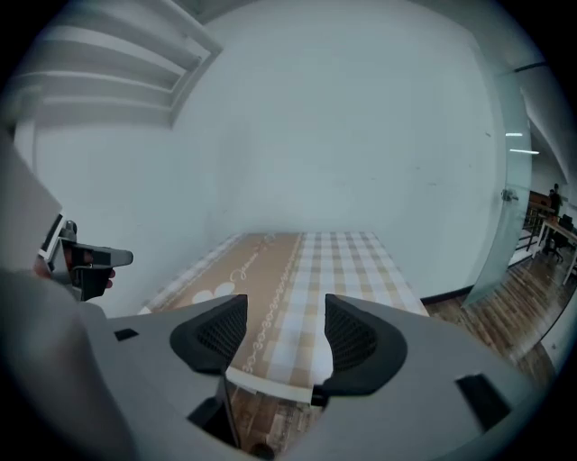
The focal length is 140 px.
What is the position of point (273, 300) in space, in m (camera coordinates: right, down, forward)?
(-0.034, 0.182, 0.322)

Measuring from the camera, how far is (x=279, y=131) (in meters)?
0.61

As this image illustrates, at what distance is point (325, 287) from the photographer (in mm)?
342

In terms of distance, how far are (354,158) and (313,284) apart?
2.013 feet

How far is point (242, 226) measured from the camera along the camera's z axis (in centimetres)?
85.2

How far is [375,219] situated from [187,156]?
1.27 meters

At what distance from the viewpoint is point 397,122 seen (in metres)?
0.47

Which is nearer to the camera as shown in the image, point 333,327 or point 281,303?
point 333,327

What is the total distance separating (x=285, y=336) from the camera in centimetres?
23.0

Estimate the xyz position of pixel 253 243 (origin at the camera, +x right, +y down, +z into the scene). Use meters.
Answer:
(-0.158, 0.071, 0.636)

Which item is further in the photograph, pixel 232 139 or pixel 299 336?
pixel 232 139

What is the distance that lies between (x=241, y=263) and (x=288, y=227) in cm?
37.3

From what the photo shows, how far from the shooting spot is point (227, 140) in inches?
26.75

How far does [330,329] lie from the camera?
8.0 centimetres

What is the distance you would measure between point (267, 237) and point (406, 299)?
0.61 metres

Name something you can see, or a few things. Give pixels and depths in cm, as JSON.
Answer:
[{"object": "checked tablecloth", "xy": [338, 262], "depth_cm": 43.4}]

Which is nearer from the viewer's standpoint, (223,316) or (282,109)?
(223,316)

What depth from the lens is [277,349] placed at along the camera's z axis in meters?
0.20
